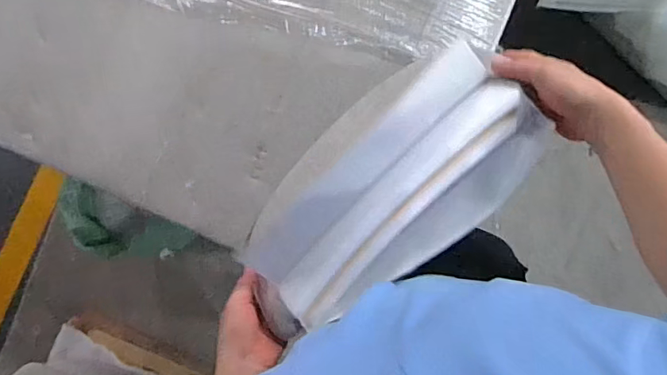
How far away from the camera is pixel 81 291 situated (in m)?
1.553

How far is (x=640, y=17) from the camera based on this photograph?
1199 millimetres

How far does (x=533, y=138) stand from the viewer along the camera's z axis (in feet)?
1.889

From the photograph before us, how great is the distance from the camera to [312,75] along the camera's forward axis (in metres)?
0.762

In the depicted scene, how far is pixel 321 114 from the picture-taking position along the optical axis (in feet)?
2.503

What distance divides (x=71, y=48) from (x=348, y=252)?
1.935 ft

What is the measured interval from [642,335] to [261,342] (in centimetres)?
43.2

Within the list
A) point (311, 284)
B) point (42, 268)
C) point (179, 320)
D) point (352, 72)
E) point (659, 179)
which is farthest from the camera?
point (42, 268)

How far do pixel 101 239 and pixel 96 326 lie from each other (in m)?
0.664

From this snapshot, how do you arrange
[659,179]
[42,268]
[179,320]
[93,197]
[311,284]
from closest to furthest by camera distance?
[659,179]
[311,284]
[93,197]
[179,320]
[42,268]

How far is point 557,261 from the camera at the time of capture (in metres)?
1.410

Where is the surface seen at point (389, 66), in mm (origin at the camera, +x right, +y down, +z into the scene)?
(84, -182, 742)

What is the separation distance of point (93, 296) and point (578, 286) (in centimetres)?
143.0

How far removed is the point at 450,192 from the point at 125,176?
19.92 inches

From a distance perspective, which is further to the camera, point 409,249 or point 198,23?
point 198,23

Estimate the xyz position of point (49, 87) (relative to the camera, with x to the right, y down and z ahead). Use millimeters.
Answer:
(-468, -164, 816)

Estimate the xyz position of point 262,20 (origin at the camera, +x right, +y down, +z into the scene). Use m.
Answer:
(-0.111, -0.260, 0.771)

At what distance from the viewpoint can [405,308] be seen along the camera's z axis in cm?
41.9

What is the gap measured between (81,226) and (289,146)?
0.447m

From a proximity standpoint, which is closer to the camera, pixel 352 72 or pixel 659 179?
pixel 659 179

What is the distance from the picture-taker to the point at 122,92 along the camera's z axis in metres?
0.799

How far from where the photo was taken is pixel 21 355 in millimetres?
1579

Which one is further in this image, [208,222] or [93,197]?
[93,197]
